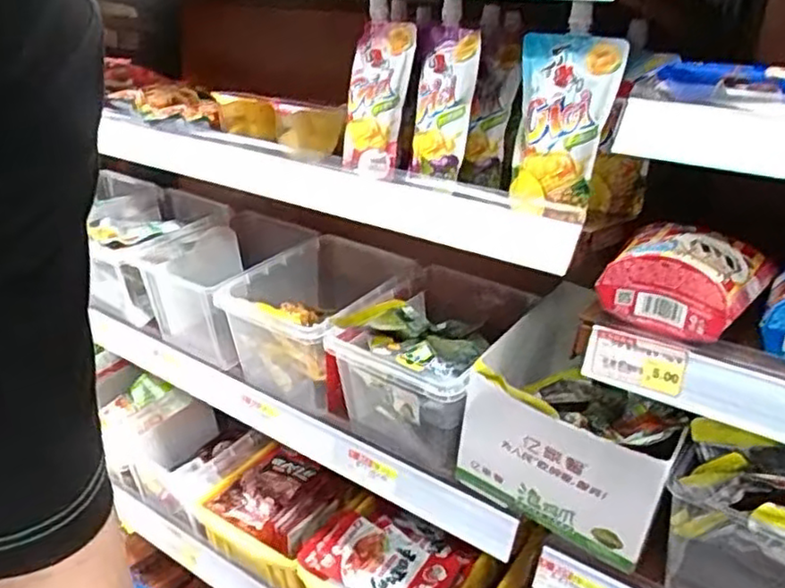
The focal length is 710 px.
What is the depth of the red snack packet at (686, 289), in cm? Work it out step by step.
Opposite edges: (595, 290), (775, 268)
Actual size ≈ 14.3 cm
Size in pixels = √((775 - 595)² + (290 - 268)²) = 181 px
Depth = focal length · actual size / size in pixels = 710 · 14.3 / 181 = 56.1 cm
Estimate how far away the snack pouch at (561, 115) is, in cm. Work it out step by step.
Opposite edges: (578, 33), (553, 218)
Actual size ≈ 15.5 cm
Size in pixels = √((578 - 553)² + (218 - 33)²) = 187 px
Depth = focal length · actual size / size in pixels = 710 · 15.5 / 187 = 58.9 cm
